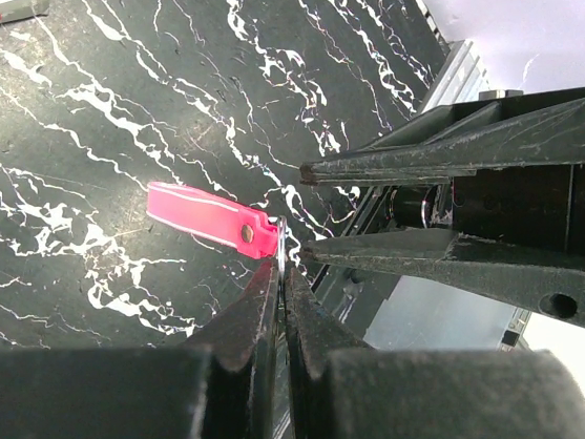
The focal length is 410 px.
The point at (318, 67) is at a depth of 47.0 cm.
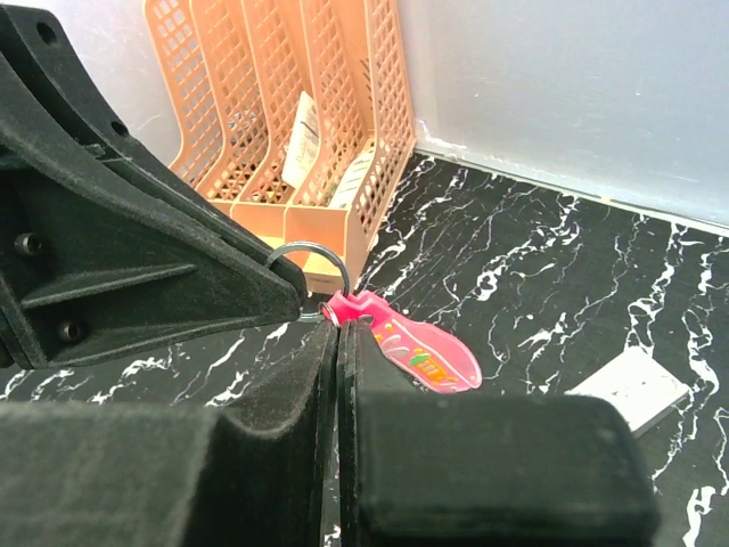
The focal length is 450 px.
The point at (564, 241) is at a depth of 53.1 cm.
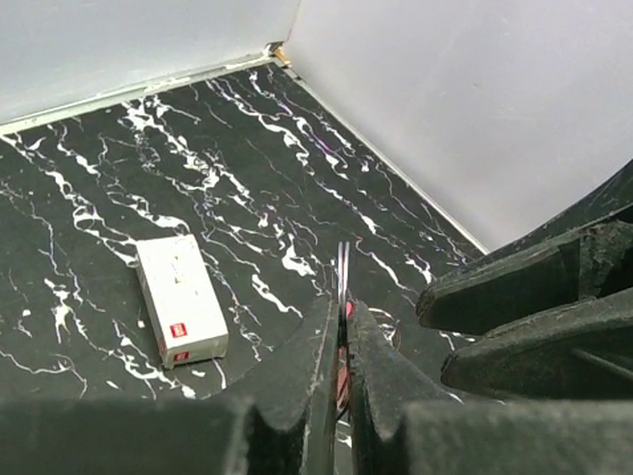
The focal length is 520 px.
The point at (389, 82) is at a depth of 73.3 cm.
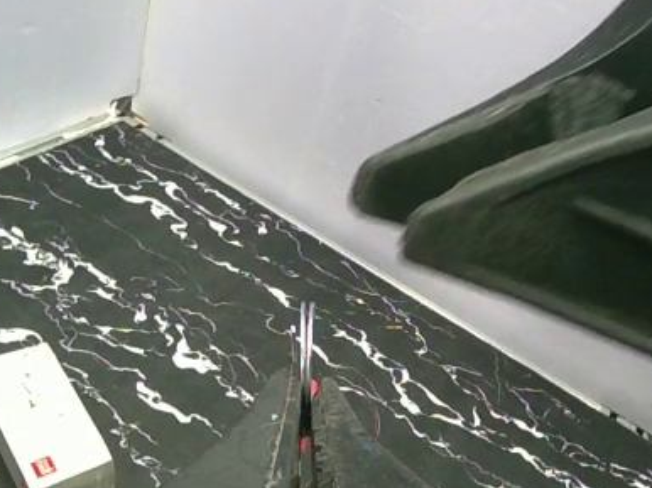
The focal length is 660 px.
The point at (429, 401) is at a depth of 58.6 cm.
